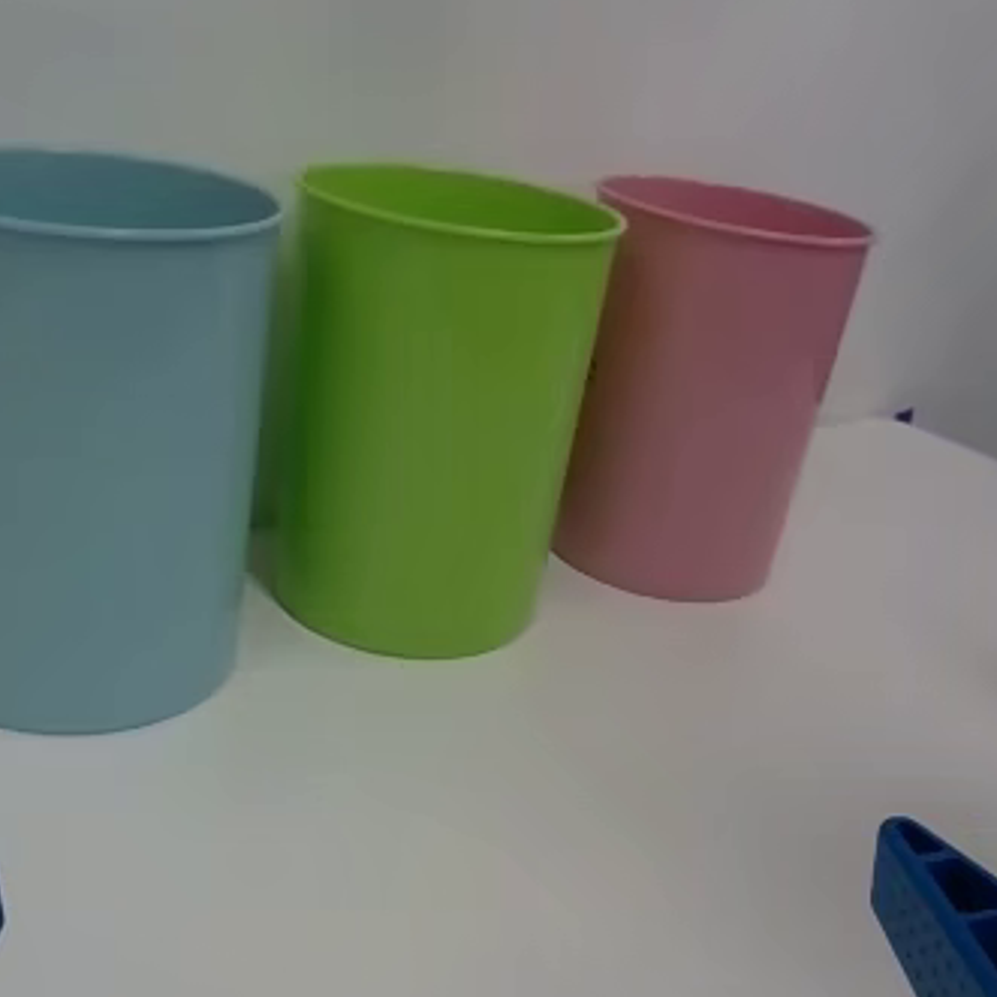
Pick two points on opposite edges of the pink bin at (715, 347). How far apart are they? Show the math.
True size ≈ 25.9 cm
Opposite edges: (672, 598), (739, 191)
Size in the image = √((739 - 672)² + (598 - 191)²) = 412 px
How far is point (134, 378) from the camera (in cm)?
43.6
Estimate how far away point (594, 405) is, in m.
0.661
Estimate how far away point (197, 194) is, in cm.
53.8
